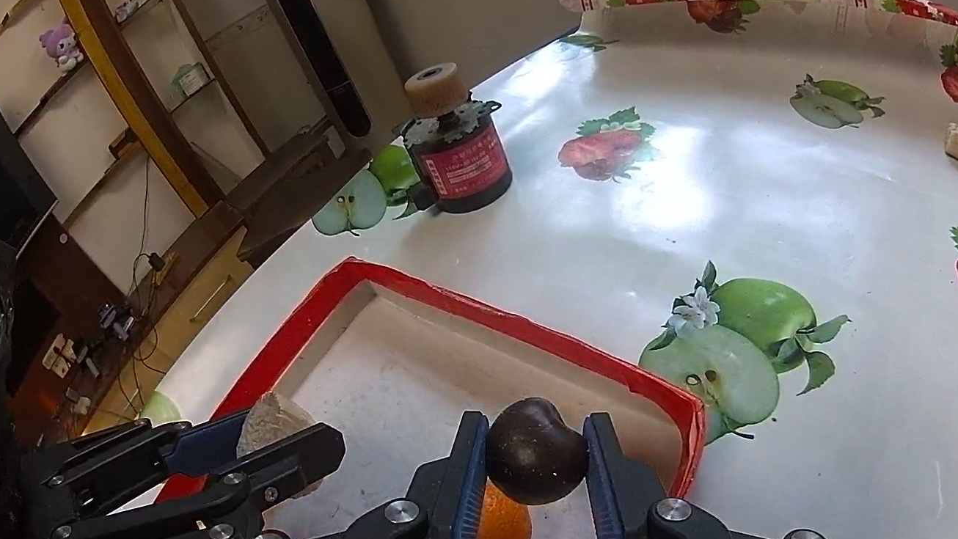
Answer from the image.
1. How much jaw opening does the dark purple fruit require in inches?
1.1 in
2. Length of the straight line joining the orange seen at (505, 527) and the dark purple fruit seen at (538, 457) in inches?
1.6 in
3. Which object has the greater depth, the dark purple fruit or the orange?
the orange
